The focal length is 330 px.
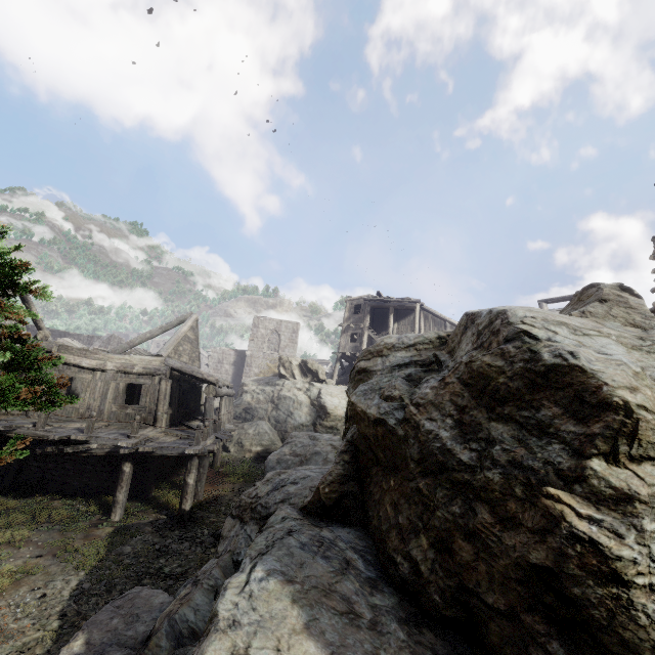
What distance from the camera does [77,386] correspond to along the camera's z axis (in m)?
16.0

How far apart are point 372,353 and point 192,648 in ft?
16.9

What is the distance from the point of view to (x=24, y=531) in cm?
958

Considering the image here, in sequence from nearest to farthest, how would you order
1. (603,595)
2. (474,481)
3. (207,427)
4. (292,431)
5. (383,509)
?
1. (603,595)
2. (474,481)
3. (383,509)
4. (207,427)
5. (292,431)

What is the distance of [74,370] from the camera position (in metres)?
14.0

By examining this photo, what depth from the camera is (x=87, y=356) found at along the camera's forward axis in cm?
1416

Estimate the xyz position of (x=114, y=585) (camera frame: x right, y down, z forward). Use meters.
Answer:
(-5.09, 6.17, 7.82)

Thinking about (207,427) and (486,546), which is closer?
(486,546)

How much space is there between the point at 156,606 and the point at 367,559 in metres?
5.05

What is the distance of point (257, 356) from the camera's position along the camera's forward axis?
134 ft

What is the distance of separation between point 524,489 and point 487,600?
1.00m

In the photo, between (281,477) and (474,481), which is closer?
(474,481)

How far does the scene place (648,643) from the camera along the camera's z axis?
199 cm

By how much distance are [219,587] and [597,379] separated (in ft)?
22.1

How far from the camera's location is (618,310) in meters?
4.15

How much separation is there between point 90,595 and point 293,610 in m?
7.32

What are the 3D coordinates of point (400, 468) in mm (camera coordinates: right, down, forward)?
(909, 1749, 4070)

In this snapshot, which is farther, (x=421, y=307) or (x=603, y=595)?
(x=421, y=307)

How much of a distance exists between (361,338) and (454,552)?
2729 cm

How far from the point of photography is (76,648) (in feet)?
17.2

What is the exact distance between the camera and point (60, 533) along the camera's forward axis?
991cm

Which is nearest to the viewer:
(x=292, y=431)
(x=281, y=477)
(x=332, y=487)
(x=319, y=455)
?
(x=332, y=487)

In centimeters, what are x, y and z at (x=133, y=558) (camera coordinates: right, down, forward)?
(-534, 636, 902)
